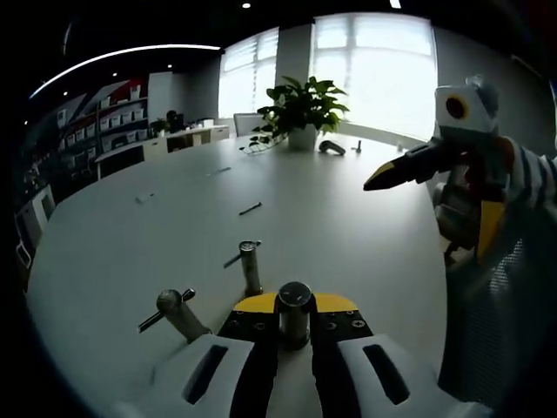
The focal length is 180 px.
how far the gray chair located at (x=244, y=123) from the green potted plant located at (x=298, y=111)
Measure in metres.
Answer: 1.008 m
